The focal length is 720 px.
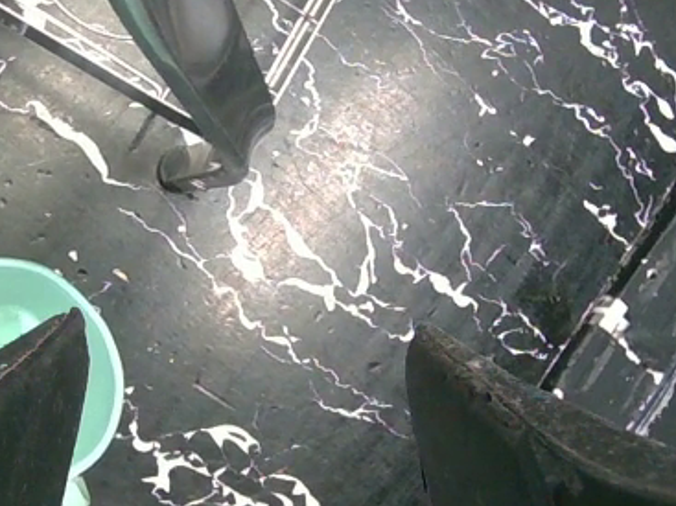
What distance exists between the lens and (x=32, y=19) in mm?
315

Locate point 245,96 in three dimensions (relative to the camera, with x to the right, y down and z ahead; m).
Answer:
(-0.023, -0.038, 0.175)

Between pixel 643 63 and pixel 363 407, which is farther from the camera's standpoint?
pixel 643 63

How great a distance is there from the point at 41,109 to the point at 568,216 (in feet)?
0.975

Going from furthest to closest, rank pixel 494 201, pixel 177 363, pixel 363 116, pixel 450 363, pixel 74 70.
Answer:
pixel 494 201
pixel 363 116
pixel 177 363
pixel 74 70
pixel 450 363

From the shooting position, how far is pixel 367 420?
394mm

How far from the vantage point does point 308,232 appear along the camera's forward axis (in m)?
0.375

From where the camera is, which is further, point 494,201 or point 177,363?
point 494,201

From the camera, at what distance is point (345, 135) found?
0.379 m

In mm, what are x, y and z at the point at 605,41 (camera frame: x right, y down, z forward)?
(155, -124, 441)

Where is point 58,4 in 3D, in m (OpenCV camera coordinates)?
(-0.129, -0.115, 0.320)

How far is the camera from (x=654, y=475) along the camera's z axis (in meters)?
0.078

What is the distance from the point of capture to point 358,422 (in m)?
0.392

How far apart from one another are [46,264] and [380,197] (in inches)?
6.84

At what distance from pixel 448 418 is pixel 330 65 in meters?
0.284

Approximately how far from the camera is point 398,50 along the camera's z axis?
1.276 ft

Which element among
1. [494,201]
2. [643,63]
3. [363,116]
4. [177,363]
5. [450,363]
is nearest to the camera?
[450,363]

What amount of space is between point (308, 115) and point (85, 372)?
24.9 centimetres

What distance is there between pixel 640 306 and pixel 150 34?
41.4cm

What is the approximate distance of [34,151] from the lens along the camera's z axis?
0.319 m

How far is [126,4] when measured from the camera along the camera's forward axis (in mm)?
109

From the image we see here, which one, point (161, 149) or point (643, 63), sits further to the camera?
point (643, 63)

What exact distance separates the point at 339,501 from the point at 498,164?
20.5 cm
